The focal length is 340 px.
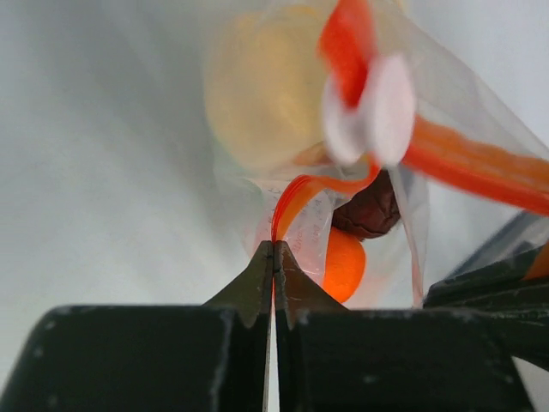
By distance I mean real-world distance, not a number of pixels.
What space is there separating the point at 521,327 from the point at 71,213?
270mm

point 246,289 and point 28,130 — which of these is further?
point 28,130

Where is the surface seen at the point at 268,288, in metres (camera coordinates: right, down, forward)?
(-0.003, 0.023, 0.095)

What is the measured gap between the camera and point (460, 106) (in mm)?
376

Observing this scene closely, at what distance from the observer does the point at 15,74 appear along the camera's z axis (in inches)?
8.47

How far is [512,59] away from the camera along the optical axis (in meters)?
0.392

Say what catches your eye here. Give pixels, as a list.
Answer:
- strip (296,193)

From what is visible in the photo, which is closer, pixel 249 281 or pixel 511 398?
pixel 511 398

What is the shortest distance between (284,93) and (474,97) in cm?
25.0

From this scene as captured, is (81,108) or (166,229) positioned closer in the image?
(81,108)

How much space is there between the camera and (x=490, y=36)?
1.209 feet

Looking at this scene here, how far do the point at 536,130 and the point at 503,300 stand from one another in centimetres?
47.1

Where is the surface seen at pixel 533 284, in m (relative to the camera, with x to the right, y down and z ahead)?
(0.067, 0.020, 0.086)

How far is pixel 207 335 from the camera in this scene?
34mm

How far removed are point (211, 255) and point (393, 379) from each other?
0.281 meters

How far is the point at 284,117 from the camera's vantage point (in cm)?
27.1

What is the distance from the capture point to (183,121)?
0.263 m

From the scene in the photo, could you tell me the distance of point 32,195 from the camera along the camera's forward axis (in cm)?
23.4
